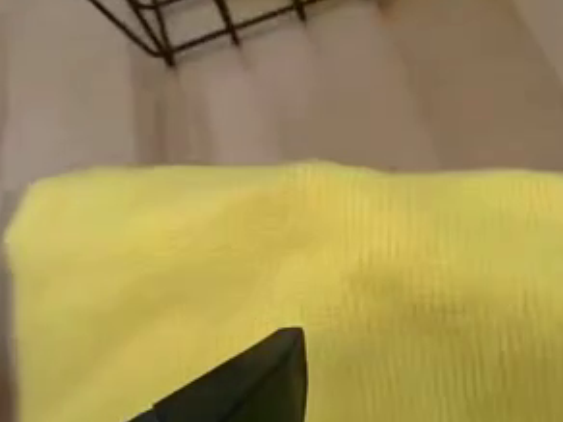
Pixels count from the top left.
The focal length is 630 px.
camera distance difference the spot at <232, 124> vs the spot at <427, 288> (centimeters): 10.2
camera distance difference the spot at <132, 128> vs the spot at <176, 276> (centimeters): 8.8
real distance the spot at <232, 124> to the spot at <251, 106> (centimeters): 0.9
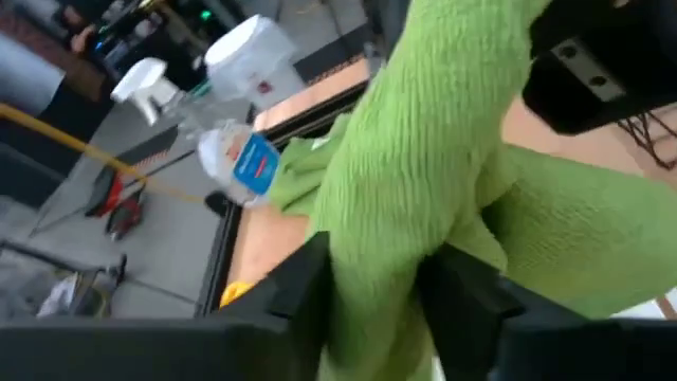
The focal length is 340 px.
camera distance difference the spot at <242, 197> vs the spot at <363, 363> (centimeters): 50.6
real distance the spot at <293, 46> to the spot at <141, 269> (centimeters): 204.1
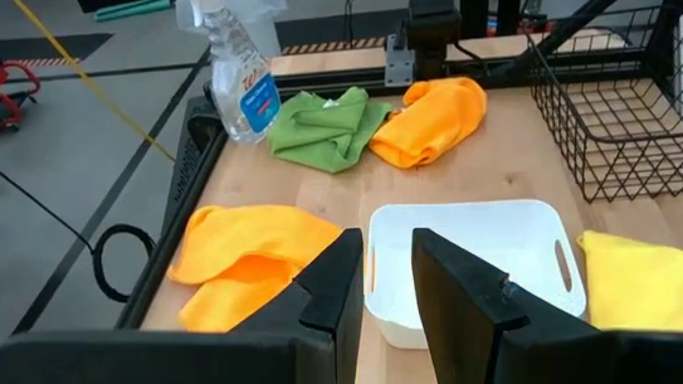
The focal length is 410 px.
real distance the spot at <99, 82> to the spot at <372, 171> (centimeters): 330.1
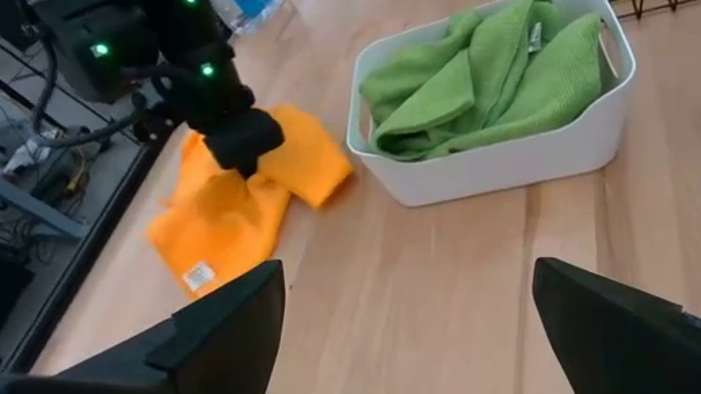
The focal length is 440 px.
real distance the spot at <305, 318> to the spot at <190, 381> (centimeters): 30.4
